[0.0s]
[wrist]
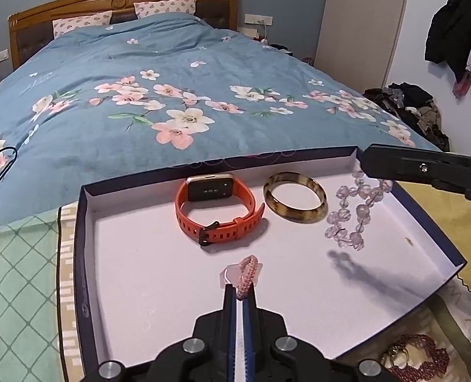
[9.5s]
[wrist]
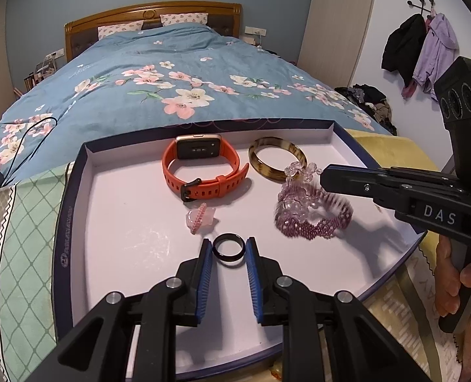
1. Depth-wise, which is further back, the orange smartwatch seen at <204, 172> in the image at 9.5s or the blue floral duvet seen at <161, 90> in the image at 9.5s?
the blue floral duvet
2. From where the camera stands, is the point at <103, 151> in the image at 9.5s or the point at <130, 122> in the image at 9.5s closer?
the point at <103, 151> in the image at 9.5s
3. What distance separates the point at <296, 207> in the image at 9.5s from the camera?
~15.5 cm
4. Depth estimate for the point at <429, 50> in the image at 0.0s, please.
~117.6 cm
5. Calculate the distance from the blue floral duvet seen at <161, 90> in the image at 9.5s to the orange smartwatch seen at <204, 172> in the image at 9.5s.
~34.6 cm
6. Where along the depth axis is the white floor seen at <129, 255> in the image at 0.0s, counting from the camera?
~19.0 cm
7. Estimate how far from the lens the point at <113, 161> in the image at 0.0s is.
~38.6 cm
